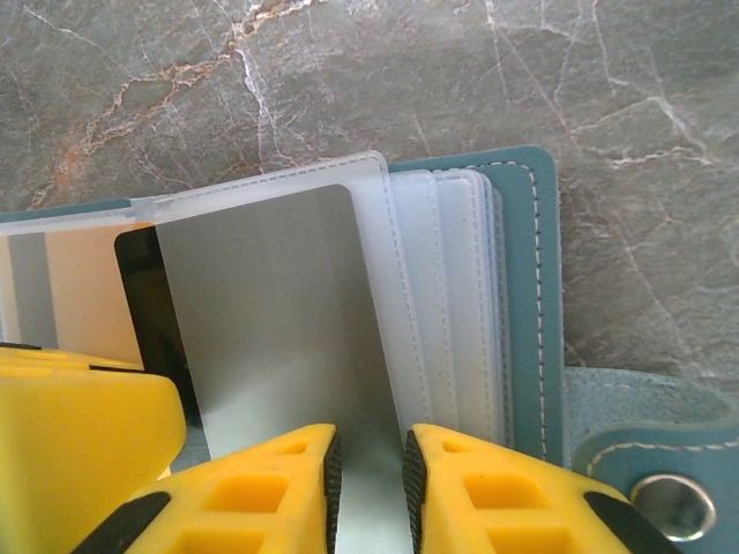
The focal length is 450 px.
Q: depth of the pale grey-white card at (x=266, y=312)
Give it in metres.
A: 0.094 m.
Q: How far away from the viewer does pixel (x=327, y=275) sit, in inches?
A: 3.5 in.
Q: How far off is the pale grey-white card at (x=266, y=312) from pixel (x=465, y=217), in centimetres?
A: 4.5 cm.
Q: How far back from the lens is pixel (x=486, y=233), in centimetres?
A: 8.1 cm.
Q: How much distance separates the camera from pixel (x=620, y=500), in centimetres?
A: 6.1 cm.
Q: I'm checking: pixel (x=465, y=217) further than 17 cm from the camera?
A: No.
